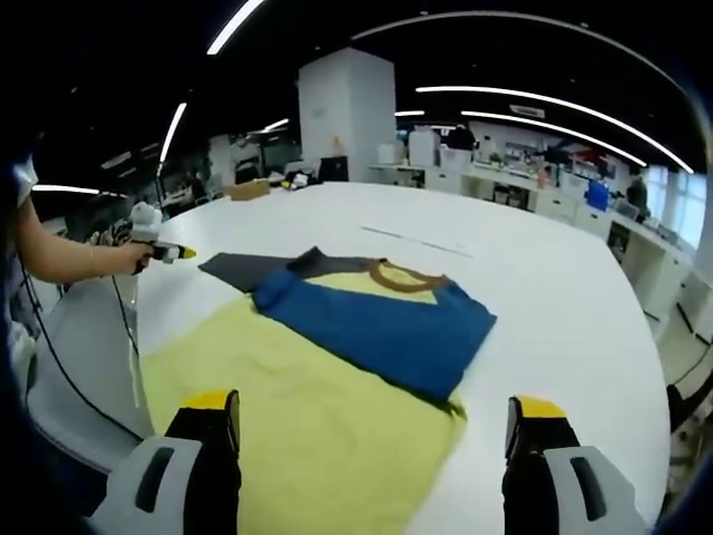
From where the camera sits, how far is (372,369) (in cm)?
22.9

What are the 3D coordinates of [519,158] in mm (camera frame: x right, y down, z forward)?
(3296, -2749, 3815)

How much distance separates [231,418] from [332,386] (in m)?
0.147

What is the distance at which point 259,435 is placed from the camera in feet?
0.535

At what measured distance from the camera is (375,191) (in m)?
1.014

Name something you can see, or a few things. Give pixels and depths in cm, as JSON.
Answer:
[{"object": "black strip", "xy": [240, 268], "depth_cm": 44.9}, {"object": "yellow garment", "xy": [323, 412], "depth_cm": 18.7}, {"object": "white table", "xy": [557, 290], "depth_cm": 32.7}, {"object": "blue sleeve", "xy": [390, 329], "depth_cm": 27.5}, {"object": "brown collar", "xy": [407, 273], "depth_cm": 38.5}]

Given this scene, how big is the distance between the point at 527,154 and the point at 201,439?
5793mm

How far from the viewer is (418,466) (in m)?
0.137

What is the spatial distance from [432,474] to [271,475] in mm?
126

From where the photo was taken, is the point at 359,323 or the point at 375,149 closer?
the point at 359,323

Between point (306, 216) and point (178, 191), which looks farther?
point (178, 191)

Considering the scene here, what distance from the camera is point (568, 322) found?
258 millimetres

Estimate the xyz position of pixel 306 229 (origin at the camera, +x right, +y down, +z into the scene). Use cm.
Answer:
(-16.7, -15.4, 62.2)

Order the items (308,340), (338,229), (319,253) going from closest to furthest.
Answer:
(308,340) → (319,253) → (338,229)

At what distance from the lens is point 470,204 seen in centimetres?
80.5

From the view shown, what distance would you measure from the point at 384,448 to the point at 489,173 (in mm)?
2752

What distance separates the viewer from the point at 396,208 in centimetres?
73.9

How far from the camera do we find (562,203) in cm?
149.9
